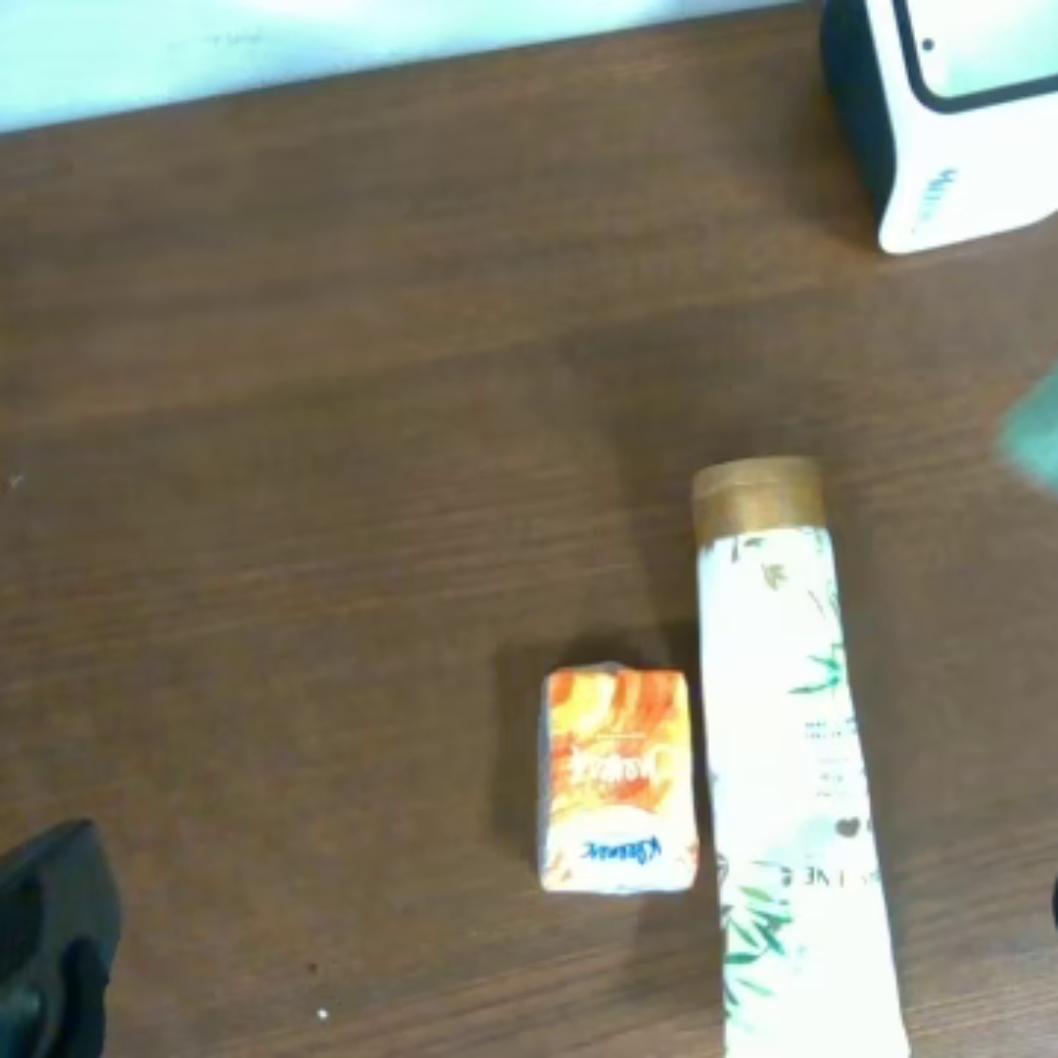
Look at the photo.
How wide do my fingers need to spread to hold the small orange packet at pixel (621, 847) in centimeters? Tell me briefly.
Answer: Measured across, the small orange packet at pixel (621, 847) comes to 5.1 cm.
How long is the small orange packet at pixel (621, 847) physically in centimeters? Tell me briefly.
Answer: Taking its longest dimension, the small orange packet at pixel (621, 847) measures about 7.7 cm.
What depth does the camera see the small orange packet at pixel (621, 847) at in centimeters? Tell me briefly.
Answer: The z-distance from the camera to the small orange packet at pixel (621, 847) is 33.3 cm.
